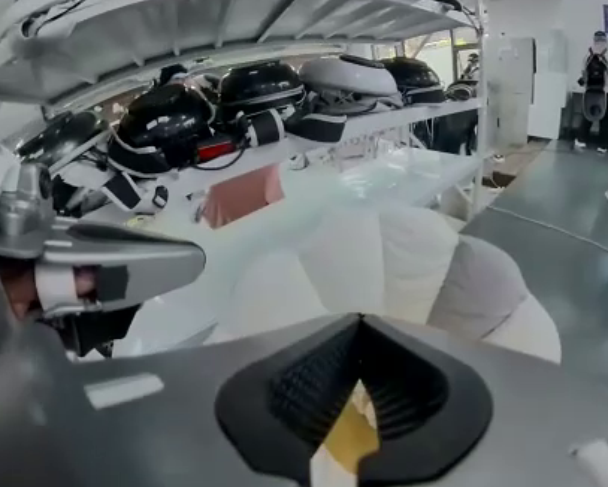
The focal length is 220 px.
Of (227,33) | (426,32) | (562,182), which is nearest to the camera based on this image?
(227,33)

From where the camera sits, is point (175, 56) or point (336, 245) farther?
point (175, 56)

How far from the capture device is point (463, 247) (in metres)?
0.539

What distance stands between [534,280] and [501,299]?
57.7cm

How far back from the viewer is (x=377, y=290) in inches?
22.94

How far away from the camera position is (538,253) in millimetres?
782

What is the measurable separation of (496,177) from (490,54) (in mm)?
2328

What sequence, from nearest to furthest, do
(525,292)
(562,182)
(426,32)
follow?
(525,292)
(426,32)
(562,182)

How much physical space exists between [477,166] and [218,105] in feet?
4.313

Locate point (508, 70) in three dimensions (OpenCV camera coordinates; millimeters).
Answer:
(2868, -2483, 1801)

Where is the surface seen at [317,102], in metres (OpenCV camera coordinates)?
(0.028, -0.501, 0.717)

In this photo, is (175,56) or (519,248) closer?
(175,56)

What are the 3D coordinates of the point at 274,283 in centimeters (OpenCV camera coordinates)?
(-7.1, 9.4, 55.2)

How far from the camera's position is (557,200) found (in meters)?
0.957

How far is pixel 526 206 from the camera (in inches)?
41.60

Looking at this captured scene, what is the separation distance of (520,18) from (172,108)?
442.0 centimetres

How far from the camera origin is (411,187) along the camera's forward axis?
3.072 ft

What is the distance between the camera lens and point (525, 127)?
6.623ft

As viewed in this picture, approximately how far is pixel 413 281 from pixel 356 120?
0.486 meters

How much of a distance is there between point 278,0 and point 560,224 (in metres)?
1.819

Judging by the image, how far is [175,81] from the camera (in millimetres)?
531

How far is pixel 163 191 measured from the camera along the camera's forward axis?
16.92 inches
